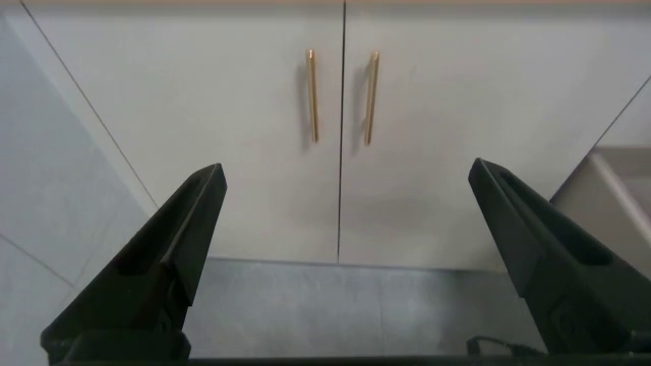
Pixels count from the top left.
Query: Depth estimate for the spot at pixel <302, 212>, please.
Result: Maybe 68.2 centimetres.
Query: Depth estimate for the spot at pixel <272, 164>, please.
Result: Maybe 57.4 centimetres.
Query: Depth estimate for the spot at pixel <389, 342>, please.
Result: Maybe 82.1 centimetres.
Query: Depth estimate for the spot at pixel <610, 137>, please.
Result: Maybe 50.4 centimetres.
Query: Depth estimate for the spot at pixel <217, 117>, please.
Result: Maybe 49.9 centimetres.
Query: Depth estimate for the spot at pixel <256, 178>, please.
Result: Maybe 60.4 centimetres.
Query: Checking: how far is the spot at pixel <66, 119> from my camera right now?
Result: Looks like 50.1 centimetres.
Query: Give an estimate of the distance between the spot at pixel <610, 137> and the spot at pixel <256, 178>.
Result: 57.3 centimetres
